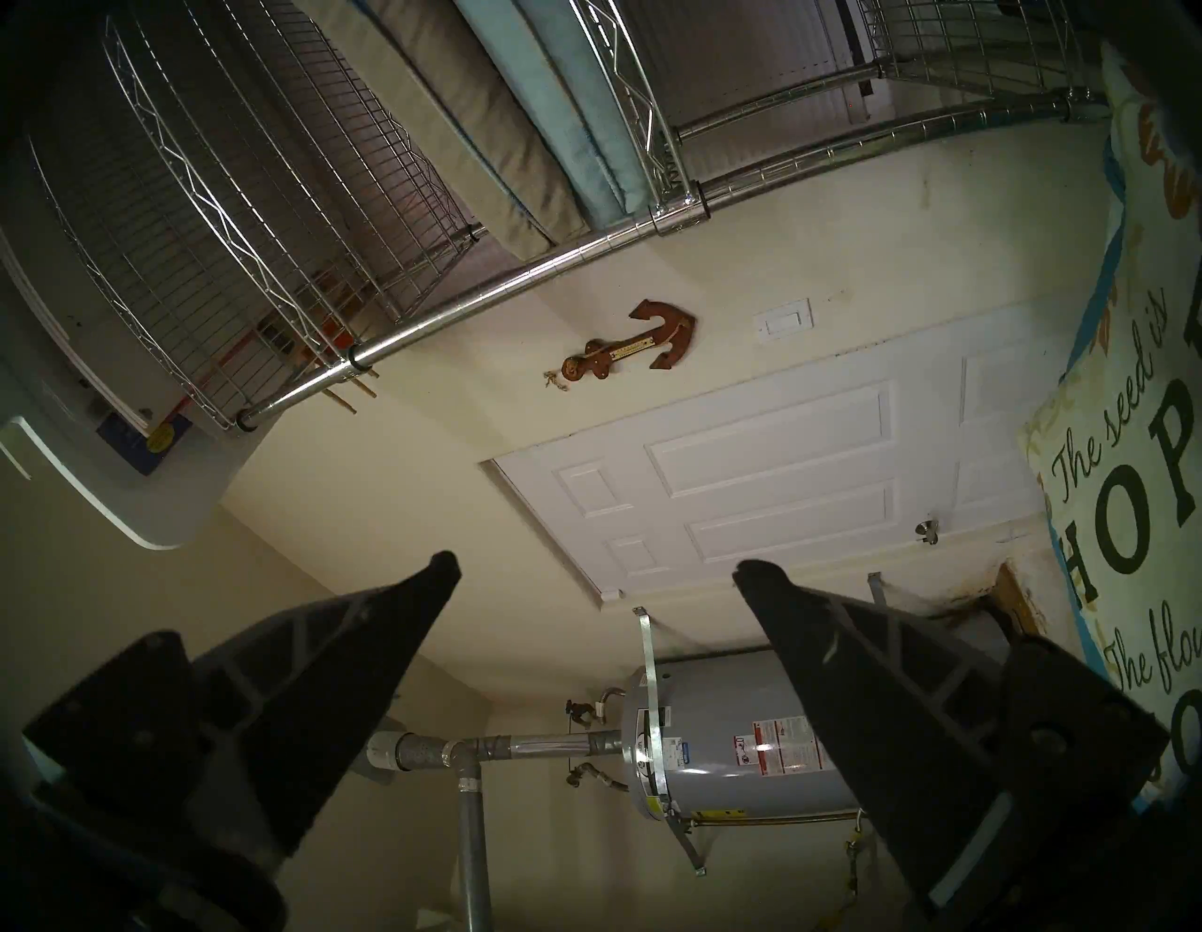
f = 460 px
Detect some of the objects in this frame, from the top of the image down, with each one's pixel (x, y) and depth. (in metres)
1. beige folded cushion: [445, 90]; 0.329 m
2. gray metal pipe: [731, 189]; 0.332 m
3. white light switch: [796, 316]; 0.910 m
4. brown wooden anchor: [677, 330]; 0.933 m
5. white panel door: [844, 455]; 1.182 m
6. metal door knob: [927, 530]; 1.329 m
7. gray water heater: [740, 744]; 1.479 m
8. gray metal pipe: [501, 747]; 1.881 m
9. gray metal pipe: [412, 751]; 1.785 m

